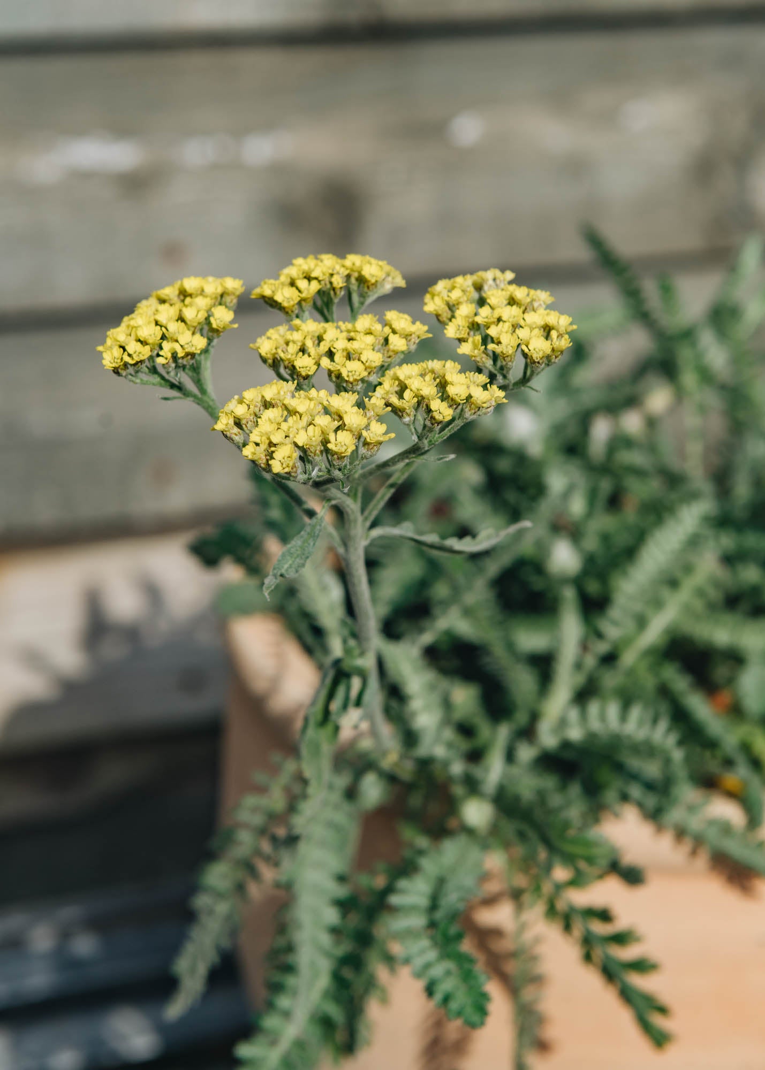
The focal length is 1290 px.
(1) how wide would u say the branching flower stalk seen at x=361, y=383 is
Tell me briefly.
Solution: Around 6.6 centimeters, I'd say.
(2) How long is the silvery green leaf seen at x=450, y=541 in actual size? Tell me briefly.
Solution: Best guess, 2.2 centimeters.
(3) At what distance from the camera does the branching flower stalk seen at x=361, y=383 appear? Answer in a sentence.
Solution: That's 17.1 centimeters.
